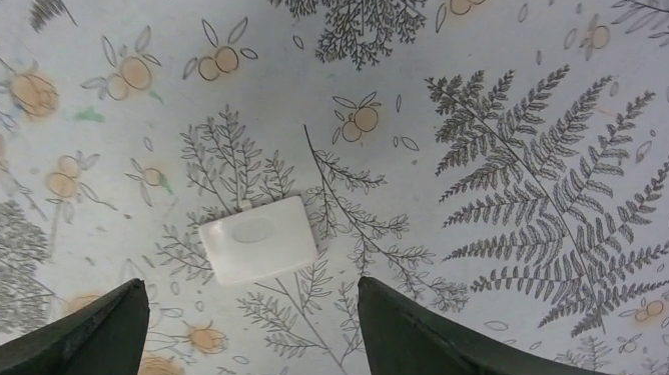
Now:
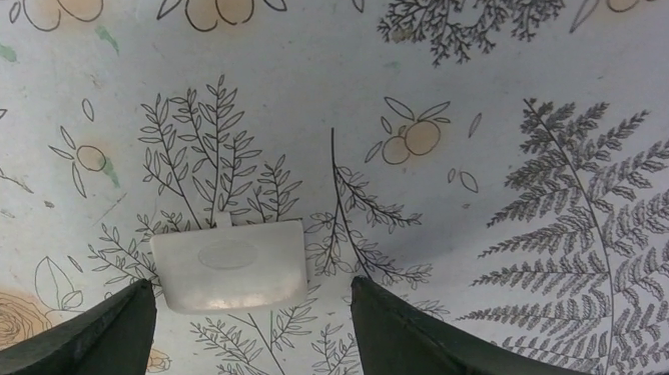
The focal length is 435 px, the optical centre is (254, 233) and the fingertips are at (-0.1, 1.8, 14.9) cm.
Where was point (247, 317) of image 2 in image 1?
[278, 285]
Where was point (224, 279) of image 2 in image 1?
[253, 252]
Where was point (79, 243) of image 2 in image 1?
[150, 243]
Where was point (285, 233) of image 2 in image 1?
[290, 207]
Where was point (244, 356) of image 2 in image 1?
[284, 324]
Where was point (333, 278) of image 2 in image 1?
[336, 239]
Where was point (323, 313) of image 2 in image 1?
[336, 272]
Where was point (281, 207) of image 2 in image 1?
[284, 188]
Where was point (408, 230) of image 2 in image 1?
[379, 189]
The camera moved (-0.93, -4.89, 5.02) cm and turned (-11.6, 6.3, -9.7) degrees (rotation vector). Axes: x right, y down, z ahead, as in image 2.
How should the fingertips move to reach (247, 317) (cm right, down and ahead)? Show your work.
Match in image 1: (278, 285)
Lens distortion: small
Without the rotation = (278, 285) rotated by (11.6, -6.3, 9.7) degrees = (229, 196)
Parallax in y = 196 − 317 = -121 px
Pixels from centre = 196 − 233 = -37 px
Depth = (focal length × move down − pixels from centre × move ahead) ÷ parallax = (435 × (-4.89) − (-37) × 5.02) ÷ (-121) = (-2127.15 − (-185.74)) ÷ (-121) = -1941.41 ÷ (-121) = 16.0 cm
Right of the camera = (x − centre x) × depth ÷ focal length = (247 − 254) × 16.0 ÷ 435 = -0.3 cm
Down from the camera = (y − centre y) × depth ÷ focal length = (317 − 233) × 16.0 ÷ 435 = 3.1 cm
Offset = (right, down, depth) − fingertips = (-0.3, 3.1, 16.0) − (-0.1, 1.8, 14.9) = (-0.2, 1.3, 1.1) cm
Between the fingers? maybe
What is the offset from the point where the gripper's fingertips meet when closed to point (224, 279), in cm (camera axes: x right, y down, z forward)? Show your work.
Match in image 1: (253, 252)
Lens distortion: small
Without the rotation = (253, 252) rotated by (11.6, -6.3, 9.7) degrees = (209, 159)
Parallax in y = 159 − 279 = -120 px
Pixels from centre = 159 − 233 = -74 px
Depth = (focal length × move down − pixels from centre × move ahead) ÷ parallax = (435 × (-4.89) − (-74) × 5.02) ÷ (-120) = (-2127.15 − (-371.48)) ÷ (-120) = -1755.67 ÷ (-120) = 14.6 cm
Right of the camera = (x − centre x) × depth ÷ focal length = (224 − 254) × 14.6 ÷ 435 = -1.0 cm
Down from the camera = (y − centre y) × depth ÷ focal length = (279 − 233) × 14.6 ÷ 435 = 1.5 cm
Offset = (right, down, depth) − fingertips = (-1.0, 1.5, 14.6) − (-0.1, 1.8, 14.9) = (-0.9, -0.3, -0.3) cm
Between the fingers? yes
